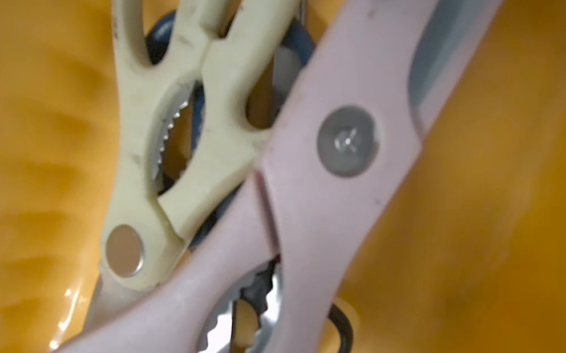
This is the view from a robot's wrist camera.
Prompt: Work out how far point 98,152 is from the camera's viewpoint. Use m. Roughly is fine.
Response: 0.14 meters

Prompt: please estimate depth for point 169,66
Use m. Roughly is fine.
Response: 0.12 meters

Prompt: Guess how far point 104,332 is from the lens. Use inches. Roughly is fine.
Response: 3 inches

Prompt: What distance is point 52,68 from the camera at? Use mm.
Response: 115 millimeters

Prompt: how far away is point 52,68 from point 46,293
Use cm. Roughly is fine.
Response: 7 centimeters

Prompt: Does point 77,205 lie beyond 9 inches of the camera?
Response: no

